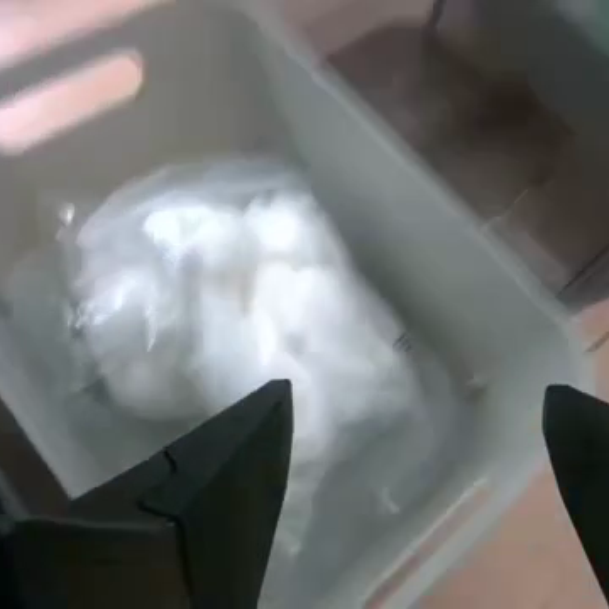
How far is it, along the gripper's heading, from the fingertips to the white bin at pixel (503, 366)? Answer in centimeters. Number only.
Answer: 8.1
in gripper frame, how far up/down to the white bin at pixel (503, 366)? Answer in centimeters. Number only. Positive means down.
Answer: 3.0
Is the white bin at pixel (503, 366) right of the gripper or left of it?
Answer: right
